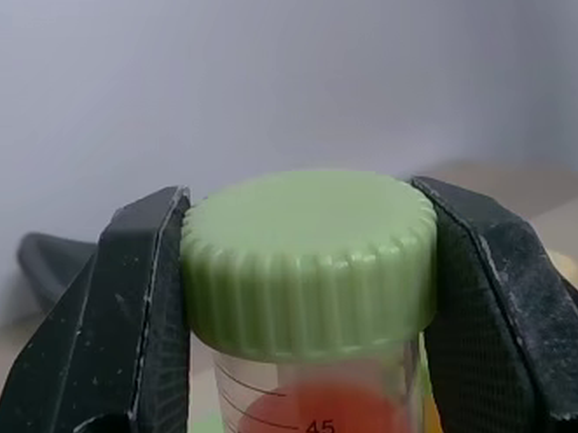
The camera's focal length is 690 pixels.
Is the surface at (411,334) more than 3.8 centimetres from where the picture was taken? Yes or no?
yes
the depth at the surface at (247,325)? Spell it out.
eight centimetres
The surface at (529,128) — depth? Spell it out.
ninety-four centimetres
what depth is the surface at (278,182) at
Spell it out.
ten centimetres
